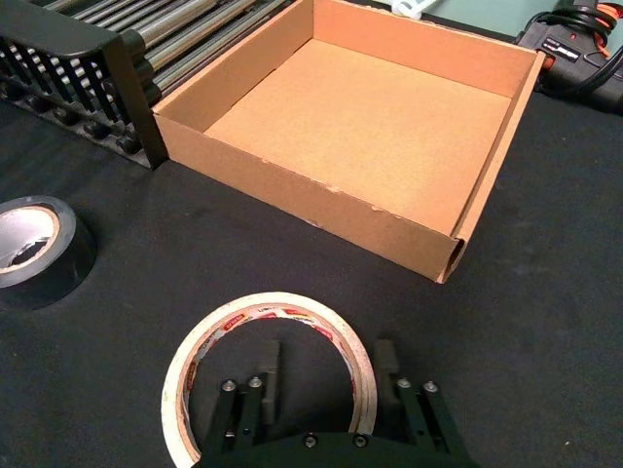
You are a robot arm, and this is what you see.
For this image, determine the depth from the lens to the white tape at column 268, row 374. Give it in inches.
6 inches
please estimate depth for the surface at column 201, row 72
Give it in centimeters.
26 centimeters
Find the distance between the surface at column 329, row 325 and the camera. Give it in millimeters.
185 millimeters
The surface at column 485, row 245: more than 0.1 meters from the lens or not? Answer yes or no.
Yes
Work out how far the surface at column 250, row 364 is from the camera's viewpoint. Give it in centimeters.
18 centimeters
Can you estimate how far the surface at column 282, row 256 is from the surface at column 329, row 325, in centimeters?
5 centimeters
